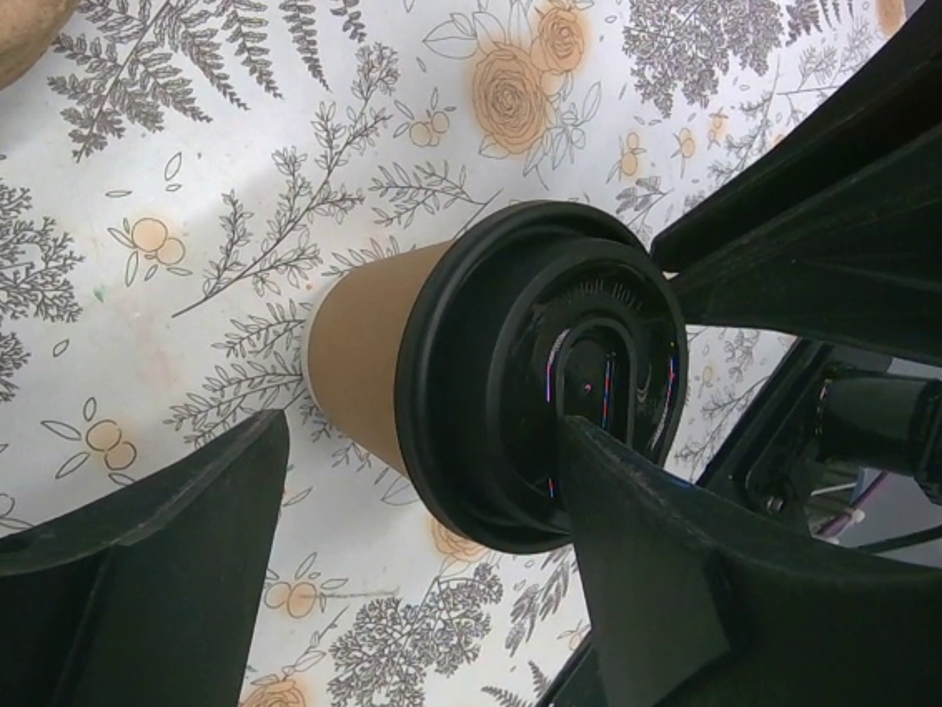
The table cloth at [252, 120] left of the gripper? Yes
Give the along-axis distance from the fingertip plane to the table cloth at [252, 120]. Roughly 10.7cm.
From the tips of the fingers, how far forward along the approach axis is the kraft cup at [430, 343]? 1.1cm in the pointing direction.
